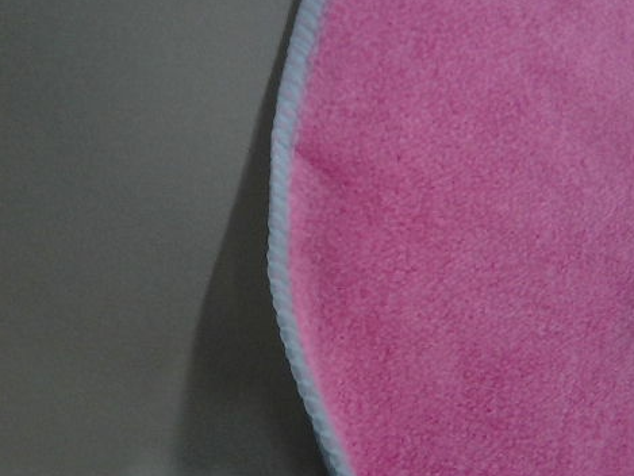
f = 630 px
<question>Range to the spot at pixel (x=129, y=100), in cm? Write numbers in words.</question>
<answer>Sixteen centimetres.</answer>
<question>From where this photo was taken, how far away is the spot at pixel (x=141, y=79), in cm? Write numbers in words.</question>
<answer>Sixteen centimetres.</answer>
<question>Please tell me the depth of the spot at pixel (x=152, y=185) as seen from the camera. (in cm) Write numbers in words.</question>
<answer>Sixteen centimetres.</answer>
